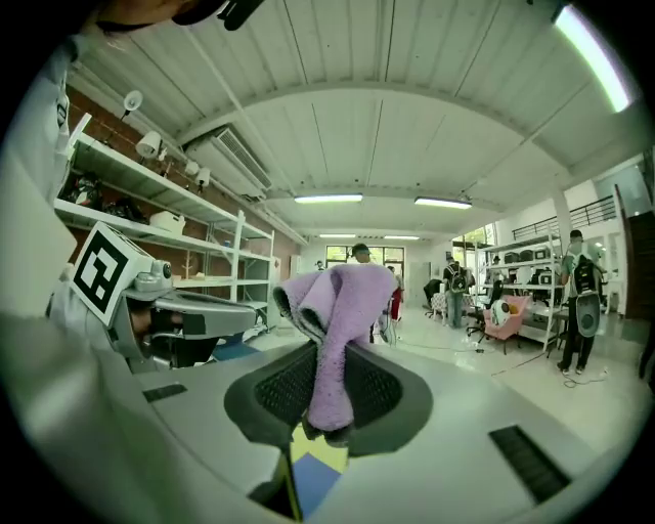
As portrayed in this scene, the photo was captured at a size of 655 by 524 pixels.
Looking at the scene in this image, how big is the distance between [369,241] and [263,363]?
225.05 inches

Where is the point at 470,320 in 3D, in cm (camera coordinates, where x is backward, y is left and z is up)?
(-267.3, -318.4, -131.9)

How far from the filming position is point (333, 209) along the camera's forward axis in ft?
12.260

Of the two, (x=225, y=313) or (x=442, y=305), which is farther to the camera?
(x=442, y=305)

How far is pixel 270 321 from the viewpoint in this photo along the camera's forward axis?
304.5cm

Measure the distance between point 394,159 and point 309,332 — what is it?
9.177 ft

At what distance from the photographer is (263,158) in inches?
81.18

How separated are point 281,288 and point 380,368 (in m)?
0.082

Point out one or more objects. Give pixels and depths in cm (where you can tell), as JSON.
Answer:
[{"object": "cloth", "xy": [333, 329], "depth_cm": 9.8}, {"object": "blue book", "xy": [312, 482]}]

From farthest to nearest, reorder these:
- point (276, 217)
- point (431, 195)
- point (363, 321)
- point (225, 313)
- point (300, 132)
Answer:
point (276, 217) → point (431, 195) → point (300, 132) → point (225, 313) → point (363, 321)

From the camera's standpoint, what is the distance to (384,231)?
4.704m

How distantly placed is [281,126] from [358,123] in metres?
0.981

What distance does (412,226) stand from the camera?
4.443m

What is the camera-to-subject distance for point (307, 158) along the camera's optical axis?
7.192 ft

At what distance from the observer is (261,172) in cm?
219.3

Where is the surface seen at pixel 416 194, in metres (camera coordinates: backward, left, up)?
(-2.824, -1.776, 1.438)

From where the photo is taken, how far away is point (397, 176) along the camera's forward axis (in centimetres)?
248.6

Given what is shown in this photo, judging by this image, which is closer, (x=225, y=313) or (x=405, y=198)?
(x=225, y=313)
